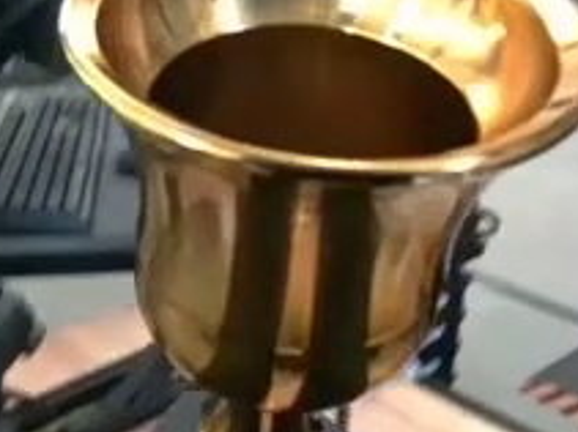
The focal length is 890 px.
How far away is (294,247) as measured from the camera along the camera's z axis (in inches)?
2.75

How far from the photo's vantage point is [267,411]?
8.7 cm

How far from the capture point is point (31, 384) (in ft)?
2.543

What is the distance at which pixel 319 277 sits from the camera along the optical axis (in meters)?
0.072

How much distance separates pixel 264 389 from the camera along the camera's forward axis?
0.262ft

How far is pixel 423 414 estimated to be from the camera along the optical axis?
31.70 inches

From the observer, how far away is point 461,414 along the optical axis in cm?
80.3

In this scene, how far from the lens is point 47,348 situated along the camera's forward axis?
0.831m
